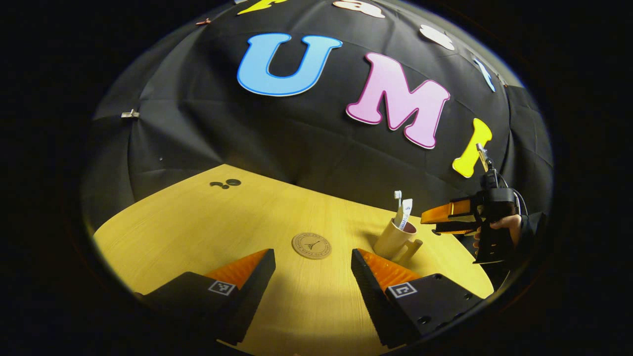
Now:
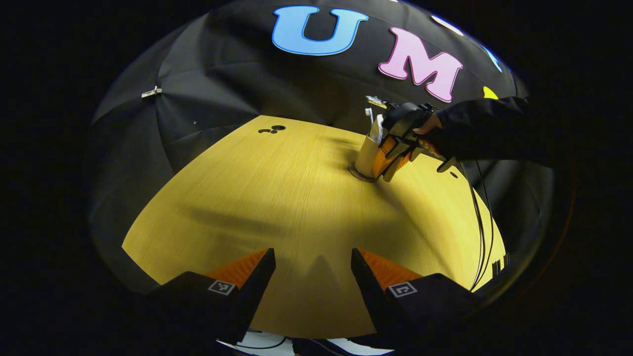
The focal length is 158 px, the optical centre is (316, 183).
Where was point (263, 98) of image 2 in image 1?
[226, 144]
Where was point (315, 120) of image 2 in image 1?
[276, 175]
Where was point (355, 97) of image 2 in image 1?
[318, 151]
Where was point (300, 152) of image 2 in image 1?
[239, 214]
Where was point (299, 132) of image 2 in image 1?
[253, 190]
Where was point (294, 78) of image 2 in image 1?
[255, 125]
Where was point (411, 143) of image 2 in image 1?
moved
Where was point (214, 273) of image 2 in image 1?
on the gripper
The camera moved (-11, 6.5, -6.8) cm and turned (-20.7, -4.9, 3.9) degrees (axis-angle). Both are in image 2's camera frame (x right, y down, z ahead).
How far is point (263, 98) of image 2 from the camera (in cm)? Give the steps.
In image 1: (226, 144)
Lens distortion: too large to triangulate
Depth: about 53.0 cm
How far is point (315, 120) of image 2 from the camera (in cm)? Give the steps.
In image 1: (276, 175)
Lens distortion: too large to triangulate
Depth: about 62.0 cm
